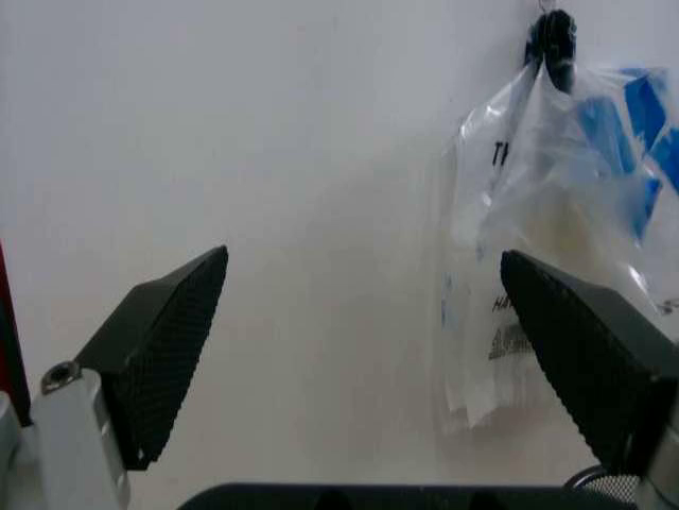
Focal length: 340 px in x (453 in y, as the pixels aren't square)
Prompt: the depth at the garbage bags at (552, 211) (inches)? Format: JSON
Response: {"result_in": 19.1}

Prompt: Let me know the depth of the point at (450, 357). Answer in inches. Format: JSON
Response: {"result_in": 18.7}

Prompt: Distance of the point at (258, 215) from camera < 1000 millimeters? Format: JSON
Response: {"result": true}

